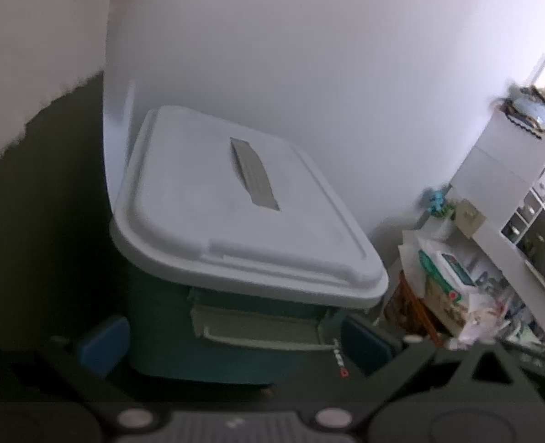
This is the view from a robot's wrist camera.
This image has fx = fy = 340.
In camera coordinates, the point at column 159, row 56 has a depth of 14.6 in.
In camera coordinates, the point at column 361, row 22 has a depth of 15.7 in.
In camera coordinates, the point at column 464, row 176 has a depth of 22.3 in.
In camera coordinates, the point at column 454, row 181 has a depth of 23.0 in.
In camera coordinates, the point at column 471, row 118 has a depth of 20.6 in.
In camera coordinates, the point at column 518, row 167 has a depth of 18.2 in.
